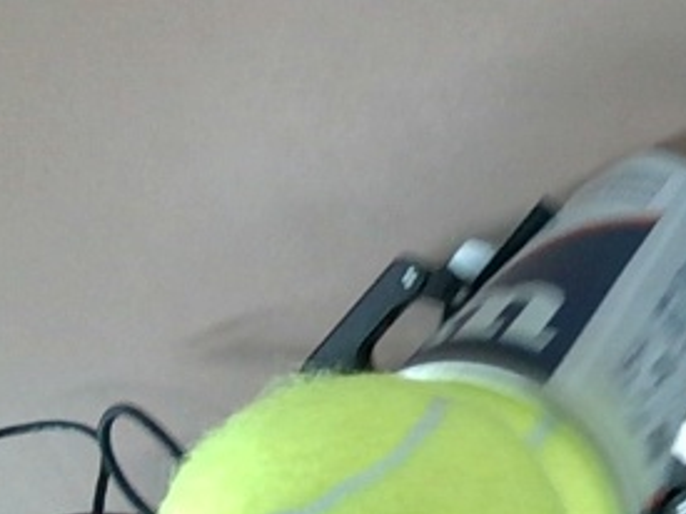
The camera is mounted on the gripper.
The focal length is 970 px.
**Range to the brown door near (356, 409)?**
I'd need a view that shows the brown door, and this one doesn't.

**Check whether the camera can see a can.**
Yes

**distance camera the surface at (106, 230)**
From where the picture was taken, the surface at (106, 230) is about 0.567 m away.

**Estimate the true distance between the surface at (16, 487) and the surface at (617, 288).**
The straight-line distance between the surface at (16, 487) and the surface at (617, 288) is 0.565 m.

